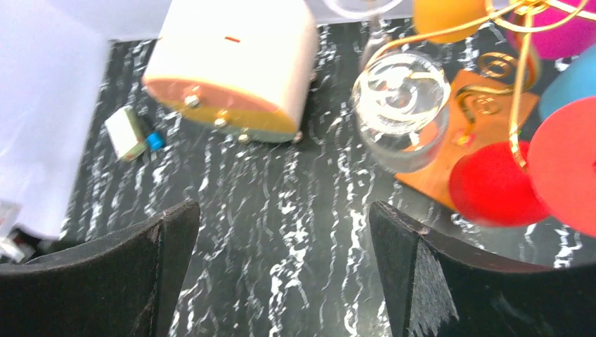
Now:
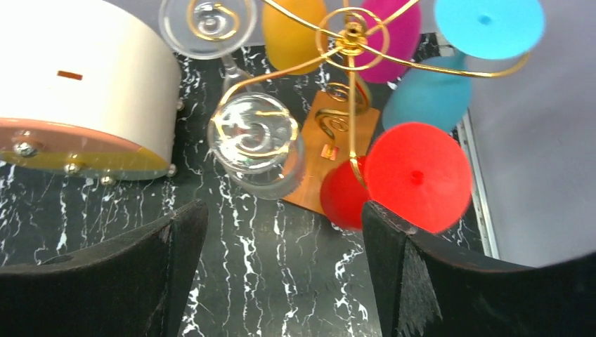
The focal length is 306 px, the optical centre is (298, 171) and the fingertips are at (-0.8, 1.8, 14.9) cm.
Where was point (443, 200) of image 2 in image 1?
out of view
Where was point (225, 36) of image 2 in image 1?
out of view
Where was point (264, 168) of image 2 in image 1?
[405, 132]
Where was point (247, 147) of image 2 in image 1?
[389, 108]
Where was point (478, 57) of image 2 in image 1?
out of view
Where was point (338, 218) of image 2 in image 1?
[469, 207]
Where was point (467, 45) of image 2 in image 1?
out of view
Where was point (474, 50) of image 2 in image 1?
out of view
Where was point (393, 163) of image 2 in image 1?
[569, 145]
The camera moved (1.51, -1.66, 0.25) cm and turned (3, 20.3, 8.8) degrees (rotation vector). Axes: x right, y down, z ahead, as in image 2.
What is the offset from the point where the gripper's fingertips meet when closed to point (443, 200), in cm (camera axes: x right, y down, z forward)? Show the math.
Match in image 1: out of view, so can't triangulate
Depth ≈ 20.4 cm
Right of the camera = (x − centre x) × depth / focal length = (443 − 298) × 20.4 / 306 = 9.7 cm
Down from the camera = (y − centre y) × depth / focal length = (200 − 171) × 20.4 / 306 = 1.9 cm
From the fingertips = (right, down, depth) − fingertips = (9.7, 1.9, 20.4) − (-0.8, 1.8, 14.9) = (10.5, 0.1, 5.5) cm
Would closing now pinch that exact spot? no
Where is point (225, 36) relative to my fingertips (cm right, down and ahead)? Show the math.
Match in image 1: out of view, so can't triangulate
Depth ≈ 22.3 cm
Right of the camera = (x − centre x) × depth / focal length = (225 − 298) × 22.3 / 306 = -5.3 cm
Down from the camera = (y − centre y) × depth / focal length = (36 − 171) × 22.3 / 306 = -9.8 cm
From the fingertips = (right, down, depth) − fingertips = (-5.3, -9.8, 22.3) − (-0.8, 1.8, 14.9) = (-4.5, -11.6, 7.4) cm
Would closing now pinch that exact spot? no
